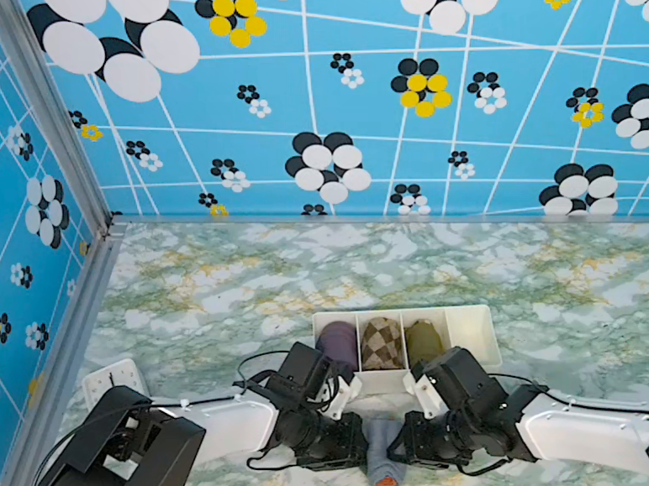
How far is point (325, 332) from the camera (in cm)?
101.6
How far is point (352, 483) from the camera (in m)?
0.889
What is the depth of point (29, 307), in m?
1.108
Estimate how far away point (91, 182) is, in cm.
118.4
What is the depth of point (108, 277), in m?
1.144
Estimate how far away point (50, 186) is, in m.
1.090
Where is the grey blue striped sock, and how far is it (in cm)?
(384, 473), 86.0 cm
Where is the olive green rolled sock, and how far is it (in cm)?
(423, 339), 99.0 cm
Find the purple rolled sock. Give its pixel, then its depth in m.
(337, 339), 0.997 m
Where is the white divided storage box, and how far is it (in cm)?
(383, 347), 97.5 cm
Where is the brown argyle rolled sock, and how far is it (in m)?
(382, 337), 0.982 m
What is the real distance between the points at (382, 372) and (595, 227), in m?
0.558
